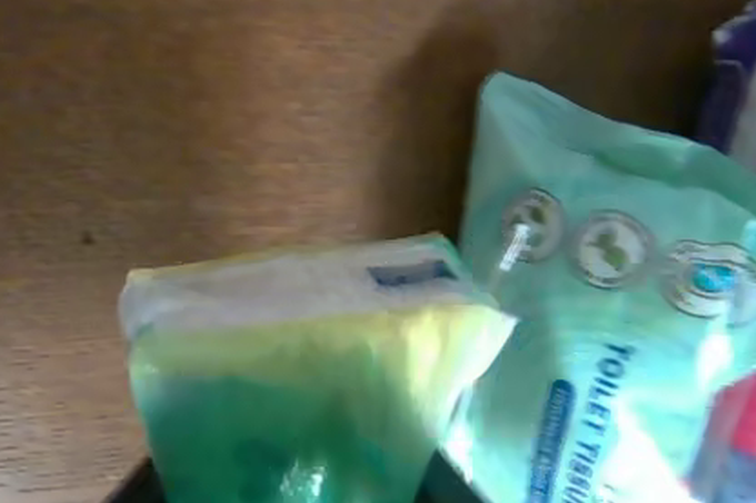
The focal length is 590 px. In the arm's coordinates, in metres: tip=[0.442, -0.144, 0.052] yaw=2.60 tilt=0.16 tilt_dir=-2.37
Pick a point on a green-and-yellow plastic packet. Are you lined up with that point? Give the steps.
Green-and-yellow plastic packet: pixel (298, 389)
Spot straight below the gripper: (293, 450)
Error right in the picture ≈ 0.000 m
Error up in the picture ≈ 0.026 m
Picture right, in the arm's axes = (cos(yaw), sin(yaw)) = (cos(2.60), sin(2.60)) = (-0.857, 0.516)
Picture up, in the arm's axes = (-sin(yaw), cos(yaw)) = (-0.516, -0.857)
Move = error right × picture right + error up × picture up = 0.000 × (-0.857, 0.516) + 0.026 × (-0.516, -0.857) = (-0.013, -0.022) m
New position = tip + move = (0.442, -0.144) + (-0.013, -0.022) = (0.429, -0.166) m
Length of the move = √((-0.013)² + (-0.022)²) = 0.026 m
Lined up (within 0.02 m)? 0.026 ≥ 0.02, so no
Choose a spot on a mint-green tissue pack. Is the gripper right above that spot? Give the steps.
Mint-green tissue pack: pixel (626, 367)
Spot straight below the gripper: (293, 450)
Error right in the picture ≈ 0.060 m
Error up in the picture ≈ 0.008 m
Picture right, in the arm's axes = (cos(yaw), sin(yaw)) = (cos(2.60), sin(2.60)) = (-0.857, 0.516)
Picture up, in the arm's axes = (-sin(yaw), cos(yaw)) = (-0.516, -0.857)
Move = error right × picture right + error up × picture up = 0.060 × (-0.857, 0.516) + 0.008 × (-0.516, -0.857) = (-0.056, 0.024) m
New position = tip + move = (0.442, -0.144) + (-0.056, 0.024) = (0.386, -0.120) m
Length of the move = √((-0.056)² + 0.024²) = 0.061 m
Lined up (within 0.02 m)? 0.061 ≥ 0.02, so no
